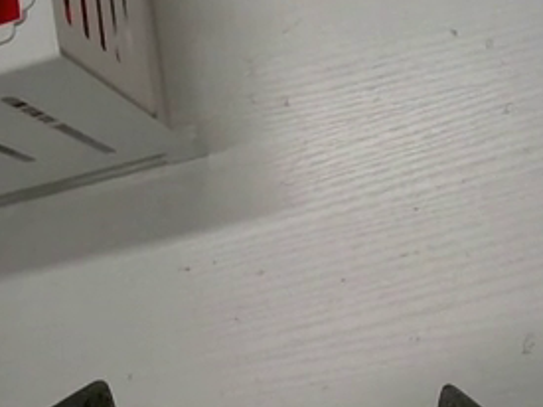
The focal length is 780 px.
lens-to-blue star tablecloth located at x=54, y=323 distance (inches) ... not in this picture
depth reading for the table located at x=275, y=404 (inches) ... 13.8
